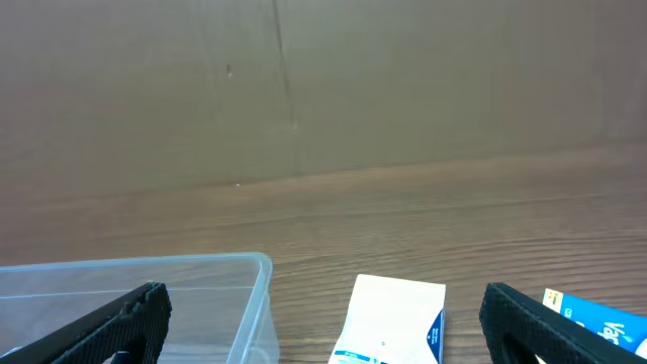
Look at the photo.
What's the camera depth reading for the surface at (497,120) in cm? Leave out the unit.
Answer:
58.5
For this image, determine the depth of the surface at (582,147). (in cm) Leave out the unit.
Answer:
58.3
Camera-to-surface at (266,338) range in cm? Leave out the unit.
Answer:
25.5
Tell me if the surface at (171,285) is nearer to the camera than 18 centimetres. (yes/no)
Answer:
No.
